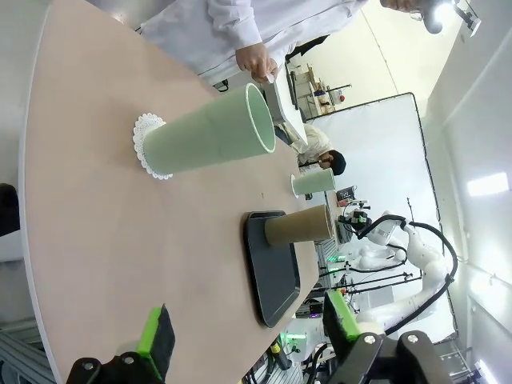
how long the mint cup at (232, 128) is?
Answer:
about 17.1 cm
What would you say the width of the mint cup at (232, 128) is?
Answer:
about 7.0 cm
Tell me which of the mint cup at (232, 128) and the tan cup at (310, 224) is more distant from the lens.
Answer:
the tan cup
